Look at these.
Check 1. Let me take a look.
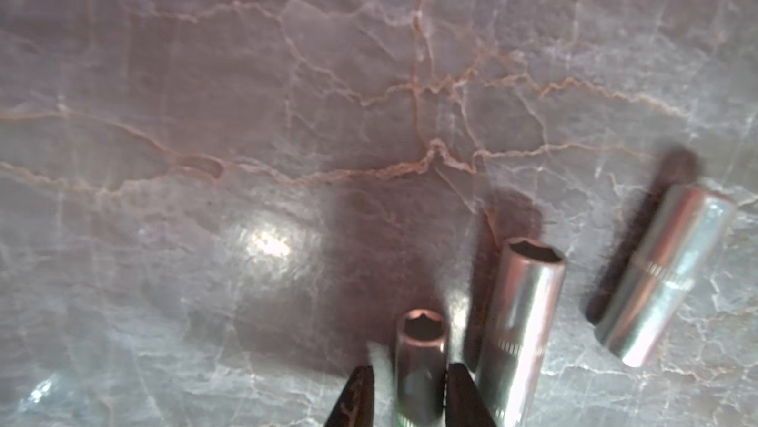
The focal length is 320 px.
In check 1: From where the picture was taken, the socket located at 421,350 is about eight centimetres away.
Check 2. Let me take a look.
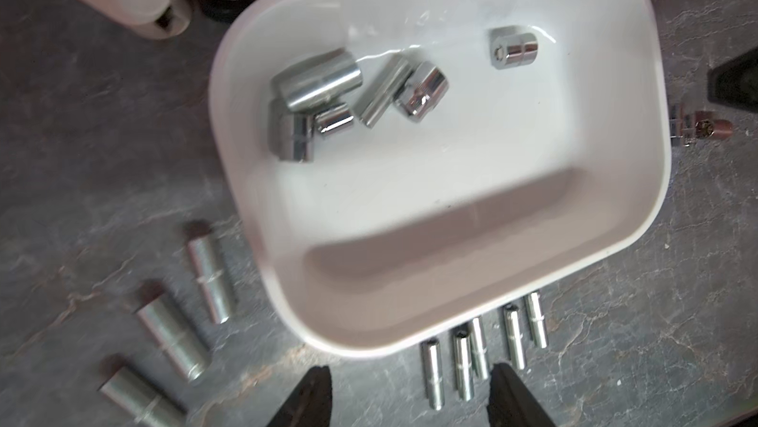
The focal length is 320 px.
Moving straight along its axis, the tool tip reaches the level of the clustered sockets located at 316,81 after thirteen centimetres.
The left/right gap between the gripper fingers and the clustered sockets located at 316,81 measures five centimetres to the left.
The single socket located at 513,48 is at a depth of twenty-two centimetres.
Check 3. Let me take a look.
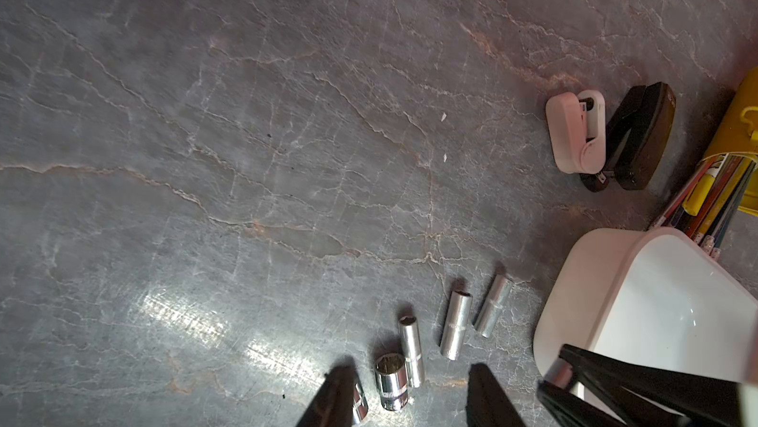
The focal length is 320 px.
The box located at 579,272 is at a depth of twenty-seven centimetres.
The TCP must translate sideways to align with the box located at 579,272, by fourteen centimetres to the right.
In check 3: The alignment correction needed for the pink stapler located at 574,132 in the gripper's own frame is fourteen centimetres to the right and one centimetre up.
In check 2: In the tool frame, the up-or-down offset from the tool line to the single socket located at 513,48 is seven centimetres up.
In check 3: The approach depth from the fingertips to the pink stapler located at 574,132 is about twenty centimetres.
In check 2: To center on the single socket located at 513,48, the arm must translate right.
